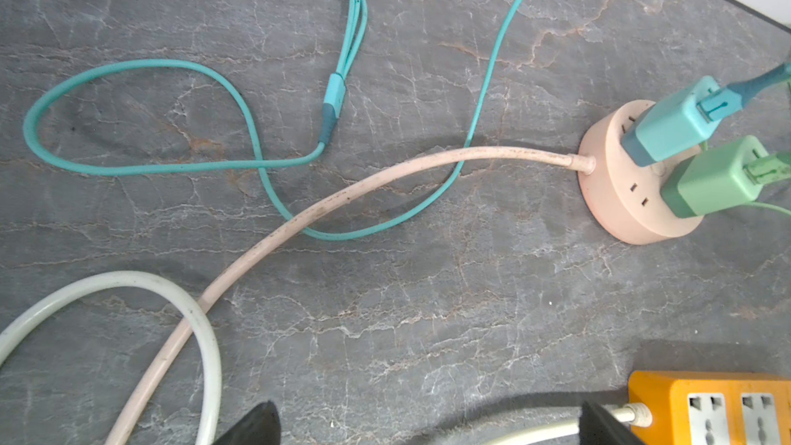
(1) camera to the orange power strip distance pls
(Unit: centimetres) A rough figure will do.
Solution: around 21 cm
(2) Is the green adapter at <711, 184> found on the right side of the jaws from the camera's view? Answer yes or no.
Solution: yes
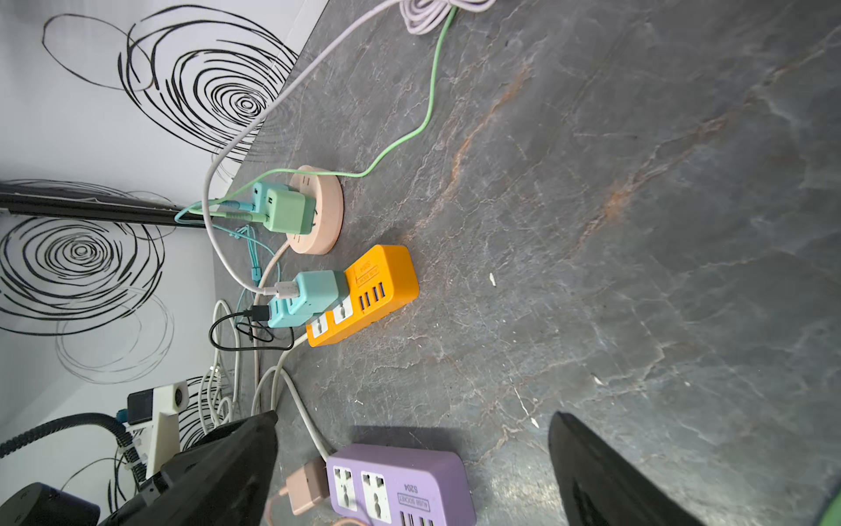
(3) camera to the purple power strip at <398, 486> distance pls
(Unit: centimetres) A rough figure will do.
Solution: around 23 cm
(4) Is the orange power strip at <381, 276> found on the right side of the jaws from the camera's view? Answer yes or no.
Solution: no
